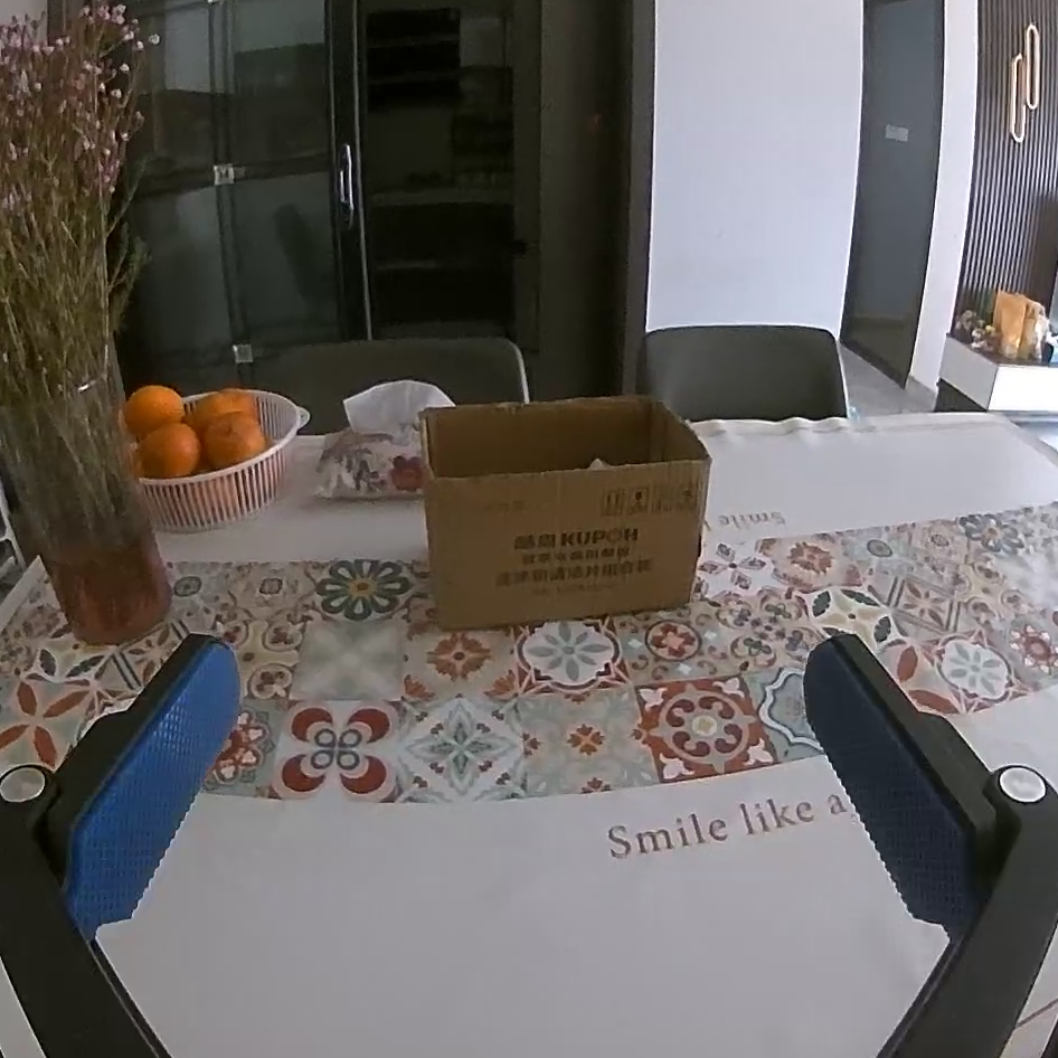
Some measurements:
> If you pull the floral tissue pouch toward the centre of the photo, on which side of it are you, right or left?
Right
> Say the floral tissue pouch is blown rightward. Does it drift toward the middle or the edge of the image?
The middle
